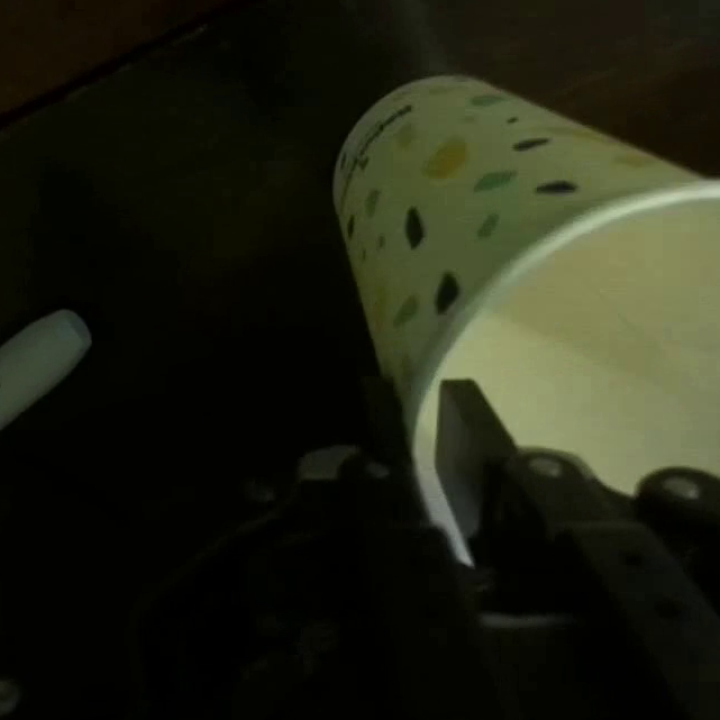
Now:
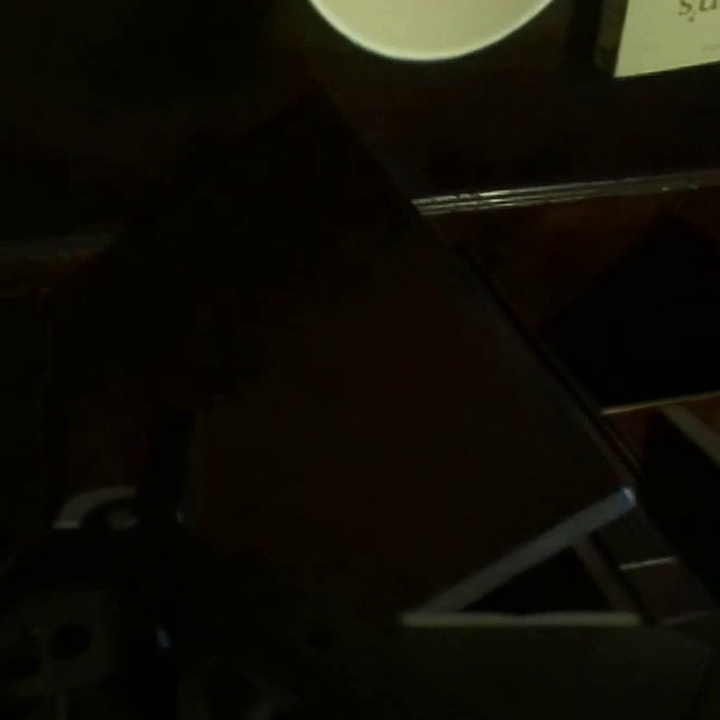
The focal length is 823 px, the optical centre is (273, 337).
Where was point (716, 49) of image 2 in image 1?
out of view
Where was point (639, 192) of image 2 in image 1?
out of view
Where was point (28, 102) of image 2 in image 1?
[191, 502]
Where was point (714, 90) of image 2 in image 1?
out of view
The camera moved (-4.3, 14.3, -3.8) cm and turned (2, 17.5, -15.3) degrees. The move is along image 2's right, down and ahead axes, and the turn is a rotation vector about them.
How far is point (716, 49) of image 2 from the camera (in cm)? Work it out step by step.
In image 1: out of view, so can't triangulate
Depth by eye ≈ 35.1 cm
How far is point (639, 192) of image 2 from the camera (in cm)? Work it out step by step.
In image 1: out of view, so can't triangulate
Depth by eye ≈ 40.9 cm
